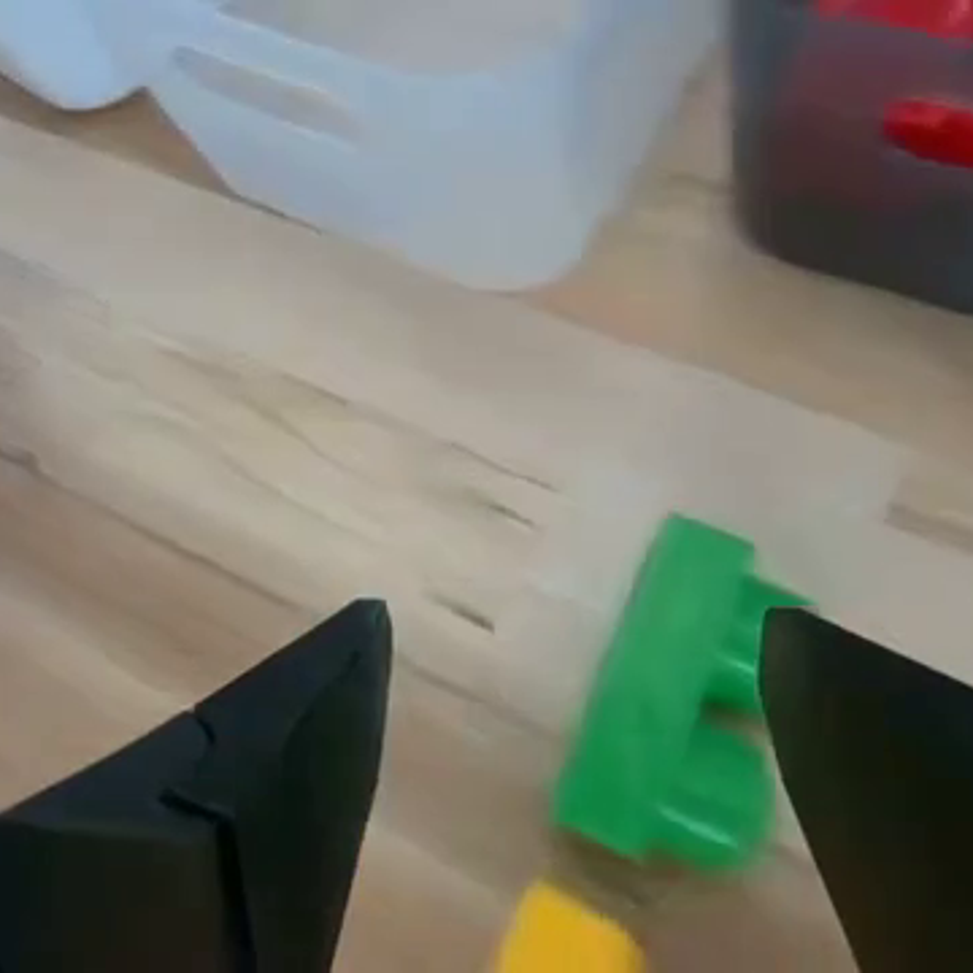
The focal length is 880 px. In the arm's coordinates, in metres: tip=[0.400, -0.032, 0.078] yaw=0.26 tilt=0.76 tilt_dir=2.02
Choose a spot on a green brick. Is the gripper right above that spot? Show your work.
Green brick: at (671, 687)
Where the gripper would land: (608, 706)
Gap right in the image ≈ 0.011 m
Gap up in the image ≈ 0.003 m
Image right, in the arm's axes = (cos(yaw), sin(yaw)) = (cos(0.26), sin(0.26)) = (0.966, 0.257)
Image up, in the arm's axes = (-sin(yaw), cos(yaw)) = (-0.257, 0.966)
Move = gap right × image right + gap up × image up = 0.011 × (0.966, 0.257) + 0.003 × (-0.257, 0.966) = (0.010, 0.006) m
New position = tip + move = (0.400, -0.032) + (0.010, 0.006) = (0.410, -0.026) m
Length of the move = √(0.010² + 0.006²) = 0.012 m
Lined up (within 0.02 m)? 0.012 < 0.02, so yes
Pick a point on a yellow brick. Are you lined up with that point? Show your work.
Yellow brick: at (560, 931)
Where the gripper would land: (608, 706)
Gap right in the image ≈ -0.010 m
Gap up in the image ≈ -0.038 m
Image right, in the arm's axes = (cos(yaw), sin(yaw)) = (cos(0.26), sin(0.26)) = (0.966, 0.257)
Image up, in the arm's axes = (-sin(yaw), cos(yaw)) = (-0.257, 0.966)
Move = gap right × image right + gap up × image up = -0.010 × (0.966, 0.257) + (-0.038) × (-0.257, 0.966) = (0.000, -0.039) m
New position = tip + move = (0.400, -0.032) + (0.000, -0.039) = (0.400, -0.071) m
Length of the move = √(0.000² + (-0.039)²) = 0.039 m
Lined up (within 0.02 m)? 0.039 ≥ 0.02, so no
